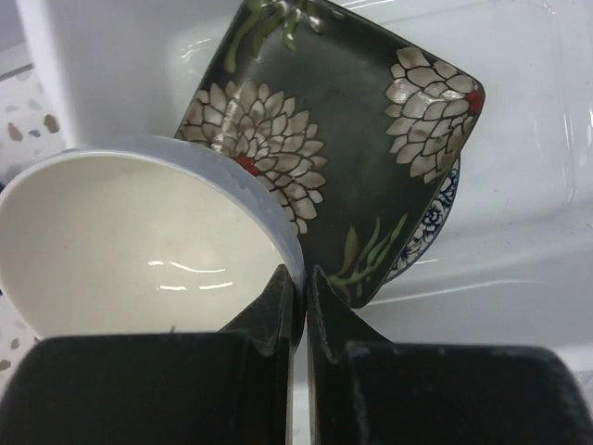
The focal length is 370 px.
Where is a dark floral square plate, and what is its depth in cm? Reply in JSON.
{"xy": [350, 120], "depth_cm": 28.2}
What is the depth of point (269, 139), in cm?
28.9
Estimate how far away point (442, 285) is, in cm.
32.5
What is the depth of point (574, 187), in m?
0.33
